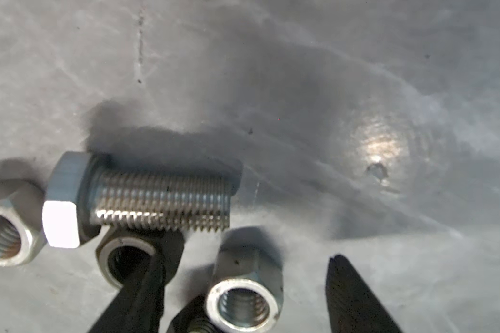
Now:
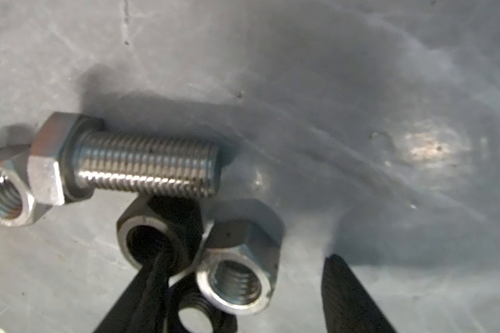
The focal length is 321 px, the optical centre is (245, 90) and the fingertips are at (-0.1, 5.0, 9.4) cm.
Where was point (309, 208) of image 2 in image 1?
[311, 232]
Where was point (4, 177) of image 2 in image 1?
out of view
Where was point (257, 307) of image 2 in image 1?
[265, 328]
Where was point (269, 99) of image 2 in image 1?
[279, 135]
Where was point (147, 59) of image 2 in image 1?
[160, 97]
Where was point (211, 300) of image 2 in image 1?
[218, 325]
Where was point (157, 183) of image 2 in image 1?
[174, 219]
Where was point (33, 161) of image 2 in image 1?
[50, 205]
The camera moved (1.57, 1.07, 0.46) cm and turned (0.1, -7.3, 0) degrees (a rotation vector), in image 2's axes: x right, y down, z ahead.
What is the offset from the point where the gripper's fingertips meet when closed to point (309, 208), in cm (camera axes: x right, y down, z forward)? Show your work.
Match in image 1: (311, 232)
Lens distortion: small
With the camera's turn undone = (311, 232) rotated by (-0.1, 7.3, 0) degrees = (355, 238)
Shift in x = 355 - 309 = 46 px
Pixels from centre = 355 - 245 = 110 px
Depth = (focal length × move right - pixels from centre × move ahead) / shift = (321 × 1.57 - 110 × 0.46) / 46 = (503.97 - 50.6) / 46 = 453.37 / 46 = 9.9 cm
Right of the camera ≈ 2.0 cm
Down from the camera ≈ 3.4 cm
Offset = (right, down, depth) - fingertips = (2.0, 3.4, 9.9) - (-0.1, 5.0, 9.4) = (2.1, -1.6, 0.5) cm
Between the fingers? maybe
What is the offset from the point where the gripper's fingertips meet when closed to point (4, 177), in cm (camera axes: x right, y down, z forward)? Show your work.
Match in image 1: out of view, so can't triangulate
Depth ≈ 11.1 cm
Right of the camera ≈ -8.3 cm
Down from the camera ≈ 2.8 cm
Offset = (right, down, depth) - fingertips = (-8.3, 2.8, 11.1) - (-0.1, 5.0, 9.4) = (-8.2, -2.2, 1.7) cm
Between the fingers? no
